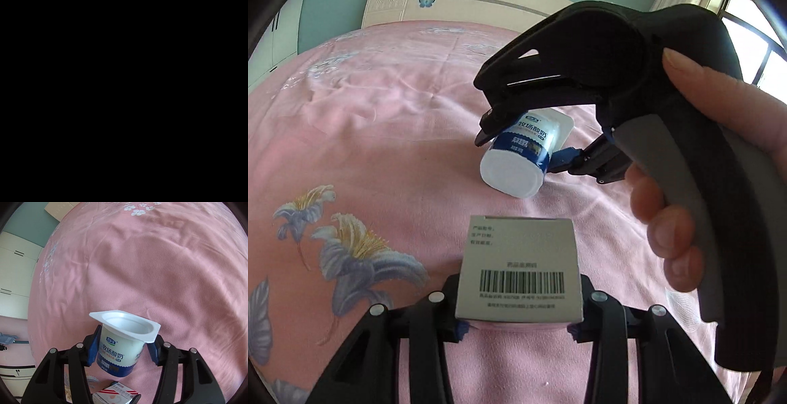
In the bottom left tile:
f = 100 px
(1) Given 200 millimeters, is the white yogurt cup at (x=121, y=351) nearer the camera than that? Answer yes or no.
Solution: yes
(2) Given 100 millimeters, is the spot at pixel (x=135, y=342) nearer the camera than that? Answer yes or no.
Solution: yes
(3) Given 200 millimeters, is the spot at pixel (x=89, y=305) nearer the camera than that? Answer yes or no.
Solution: yes
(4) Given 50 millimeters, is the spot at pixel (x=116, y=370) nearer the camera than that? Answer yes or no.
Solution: no
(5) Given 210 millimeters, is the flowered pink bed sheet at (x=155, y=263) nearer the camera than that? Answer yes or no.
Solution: yes
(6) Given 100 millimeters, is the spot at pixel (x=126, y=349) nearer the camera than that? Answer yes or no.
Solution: yes
